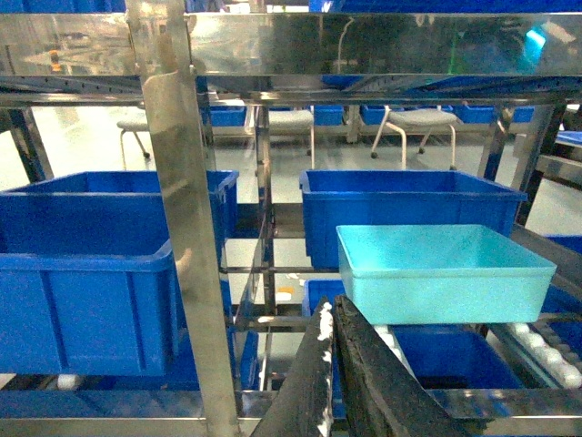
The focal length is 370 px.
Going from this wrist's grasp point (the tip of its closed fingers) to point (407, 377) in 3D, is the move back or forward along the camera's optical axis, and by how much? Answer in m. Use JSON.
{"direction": "back", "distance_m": 0.030}

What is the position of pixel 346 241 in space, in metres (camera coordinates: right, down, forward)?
(0.105, 0.033, 0.793)

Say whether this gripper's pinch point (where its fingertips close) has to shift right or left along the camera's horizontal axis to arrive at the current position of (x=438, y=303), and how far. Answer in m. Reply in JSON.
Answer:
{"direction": "right", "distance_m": 0.215}

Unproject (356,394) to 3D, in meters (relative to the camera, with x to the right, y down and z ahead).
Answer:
(0.013, 0.037, 0.079)

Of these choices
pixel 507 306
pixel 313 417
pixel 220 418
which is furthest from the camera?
pixel 507 306

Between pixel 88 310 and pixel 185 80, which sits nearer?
pixel 185 80

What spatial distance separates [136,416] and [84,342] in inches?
4.38

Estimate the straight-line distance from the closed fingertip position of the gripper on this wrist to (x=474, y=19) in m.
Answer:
0.230

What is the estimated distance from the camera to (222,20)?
22.7cm

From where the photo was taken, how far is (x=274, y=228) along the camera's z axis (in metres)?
1.123

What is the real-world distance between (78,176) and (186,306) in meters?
0.906

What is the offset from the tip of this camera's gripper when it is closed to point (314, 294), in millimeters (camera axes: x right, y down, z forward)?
(47, 212, 1166)

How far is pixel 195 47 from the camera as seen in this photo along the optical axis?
0.233 m

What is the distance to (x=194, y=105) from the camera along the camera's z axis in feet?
0.816

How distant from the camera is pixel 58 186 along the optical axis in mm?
946

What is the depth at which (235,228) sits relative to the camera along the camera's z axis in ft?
3.503

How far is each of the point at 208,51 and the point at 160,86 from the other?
0.039 metres

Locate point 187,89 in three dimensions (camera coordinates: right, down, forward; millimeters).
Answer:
(-73, -91, 244)

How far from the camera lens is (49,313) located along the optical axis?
427 mm

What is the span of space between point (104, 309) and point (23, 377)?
203 millimetres

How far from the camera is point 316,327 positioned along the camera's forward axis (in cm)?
8.3

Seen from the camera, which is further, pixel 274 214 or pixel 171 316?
pixel 274 214

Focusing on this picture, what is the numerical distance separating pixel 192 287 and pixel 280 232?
0.798 m

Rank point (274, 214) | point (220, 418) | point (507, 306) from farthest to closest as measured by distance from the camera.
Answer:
1. point (274, 214)
2. point (507, 306)
3. point (220, 418)

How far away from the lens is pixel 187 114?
25.2 cm

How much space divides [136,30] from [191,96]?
0.159ft

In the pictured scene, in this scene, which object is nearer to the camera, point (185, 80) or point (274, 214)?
point (185, 80)
